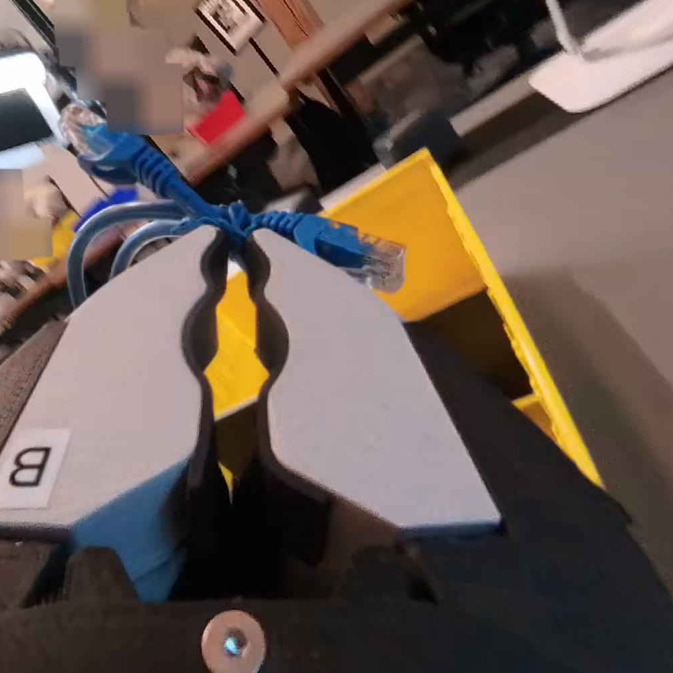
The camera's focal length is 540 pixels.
Which of the spot at (612, 326) and the spot at (413, 571) is at the front, depth-wise?
Options: the spot at (413, 571) | the spot at (612, 326)
=> the spot at (413, 571)
Where along the depth axis is the spot at (488, 588), counting from the camera?
Options: 12.2 cm | 6.5 cm
=> 6.5 cm
Calculate the distance from the spot at (144, 525) to the spot at (512, 284).
Options: 22.2 cm | 36.6 cm
=> 36.6 cm
For the spot at (512, 284) and the spot at (144, 525), how much farther from the camera is the first?
Options: 21.8 cm | 33.3 cm
=> 33.3 cm
Compute the depth of the spot at (532, 119) in camera coordinates.
Options: 79.2 cm | 55.9 cm | 39.5 cm
=> 55.9 cm
